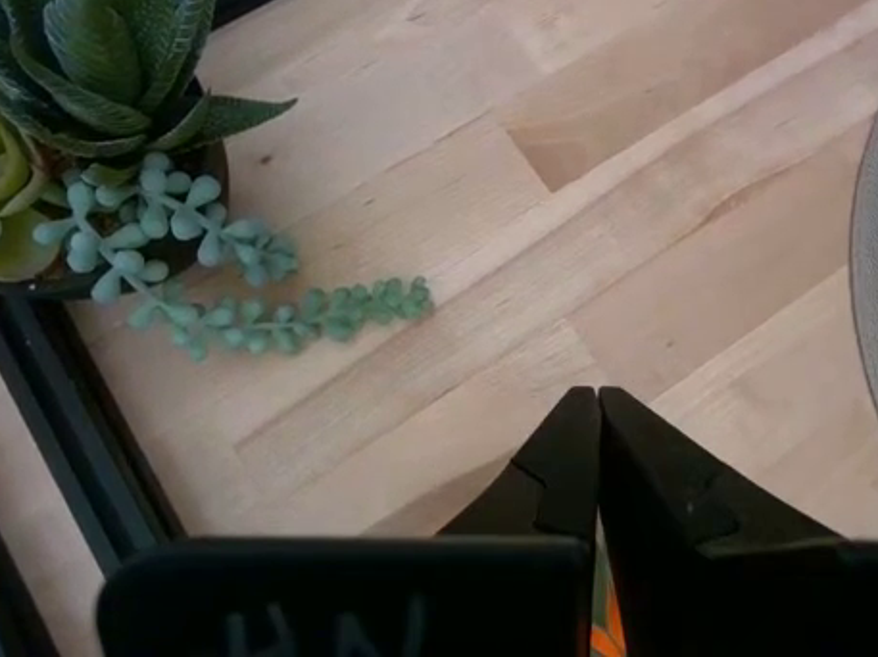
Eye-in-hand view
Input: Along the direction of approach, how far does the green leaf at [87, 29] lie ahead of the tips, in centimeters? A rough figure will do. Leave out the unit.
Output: 8
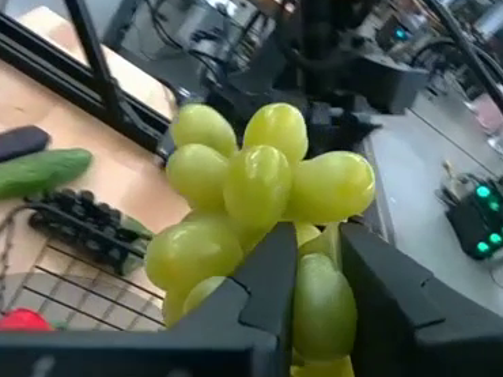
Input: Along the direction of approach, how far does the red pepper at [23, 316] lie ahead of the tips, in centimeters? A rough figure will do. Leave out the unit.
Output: 17
